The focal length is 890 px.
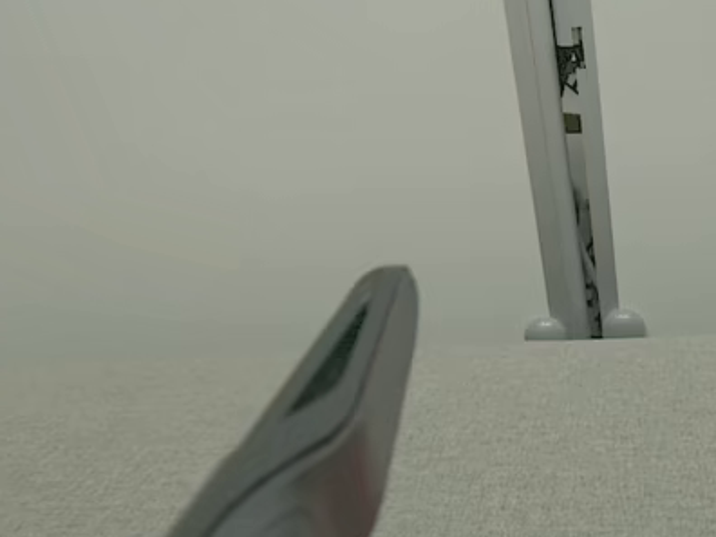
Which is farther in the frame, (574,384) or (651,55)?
(651,55)

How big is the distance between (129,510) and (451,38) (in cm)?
45.2

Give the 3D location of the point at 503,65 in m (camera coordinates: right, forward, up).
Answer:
(0.117, 0.723, 0.167)

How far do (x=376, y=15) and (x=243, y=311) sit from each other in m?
0.317

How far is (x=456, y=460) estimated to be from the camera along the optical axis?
0.403m

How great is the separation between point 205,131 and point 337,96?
12.6cm

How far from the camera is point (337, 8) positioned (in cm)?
74.7

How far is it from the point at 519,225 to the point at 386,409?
2.292 feet

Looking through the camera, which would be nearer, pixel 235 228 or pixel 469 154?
pixel 469 154

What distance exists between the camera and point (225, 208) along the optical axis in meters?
0.857

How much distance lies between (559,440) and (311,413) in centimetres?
33.6

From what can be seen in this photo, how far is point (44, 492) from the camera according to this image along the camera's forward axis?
0.460 meters

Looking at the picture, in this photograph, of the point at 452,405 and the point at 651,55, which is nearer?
the point at 452,405

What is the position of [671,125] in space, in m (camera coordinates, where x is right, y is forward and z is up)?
(0.256, 0.703, 0.118)

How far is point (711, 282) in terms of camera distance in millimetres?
748

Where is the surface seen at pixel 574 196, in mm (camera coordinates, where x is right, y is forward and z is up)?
(187, 768, 63)

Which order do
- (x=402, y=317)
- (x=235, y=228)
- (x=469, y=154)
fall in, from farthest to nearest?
(x=235, y=228) > (x=469, y=154) > (x=402, y=317)

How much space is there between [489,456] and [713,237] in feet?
1.398

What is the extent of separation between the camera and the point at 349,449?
0.084 metres

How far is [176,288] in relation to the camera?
90.9 cm

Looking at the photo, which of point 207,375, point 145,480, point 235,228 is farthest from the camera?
point 235,228

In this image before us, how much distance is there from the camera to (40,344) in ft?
3.225

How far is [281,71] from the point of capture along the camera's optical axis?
785 millimetres
